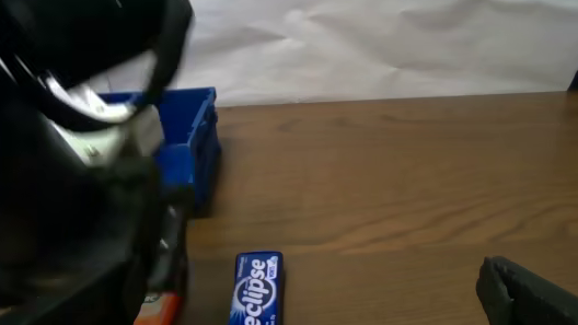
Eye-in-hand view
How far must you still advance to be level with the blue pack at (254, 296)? around 10.3 cm
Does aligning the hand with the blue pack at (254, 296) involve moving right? no
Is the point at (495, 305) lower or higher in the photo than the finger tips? lower
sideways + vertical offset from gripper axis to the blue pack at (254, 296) 4.6 cm to the left; 14.4 cm down
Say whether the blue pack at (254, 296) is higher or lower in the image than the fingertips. lower
